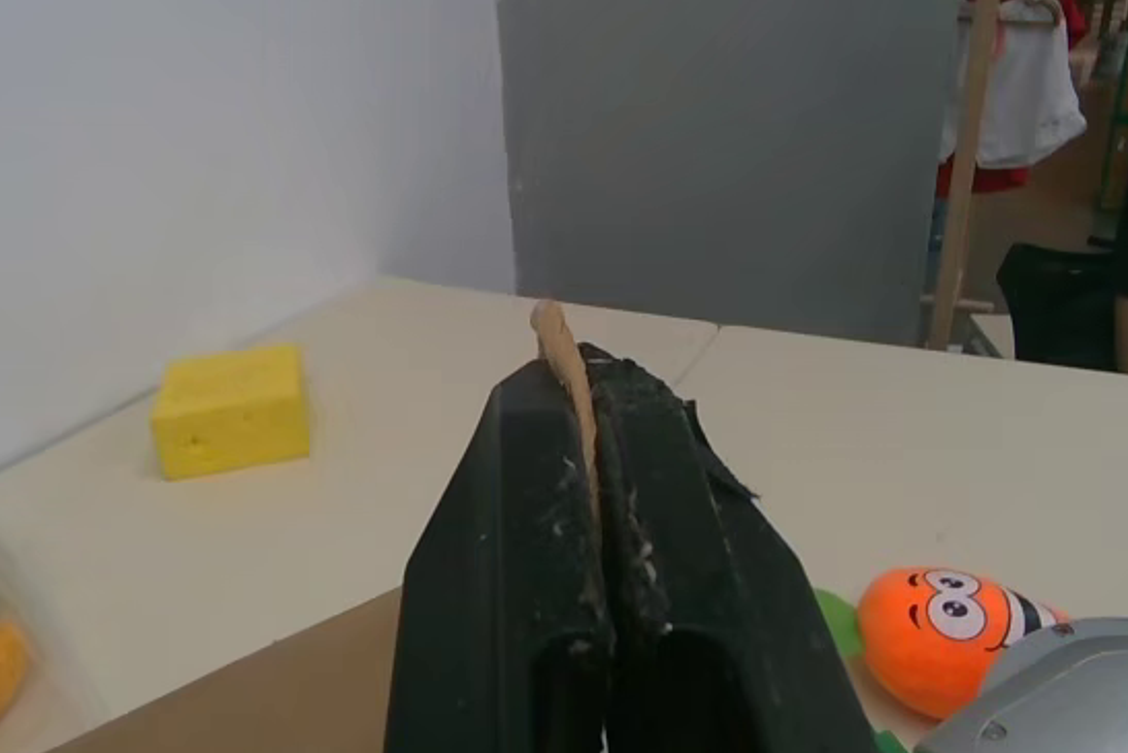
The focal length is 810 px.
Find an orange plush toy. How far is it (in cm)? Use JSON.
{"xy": [935, 626], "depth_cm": 31.7}
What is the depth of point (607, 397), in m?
0.079
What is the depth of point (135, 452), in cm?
58.3
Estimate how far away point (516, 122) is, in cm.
103.2
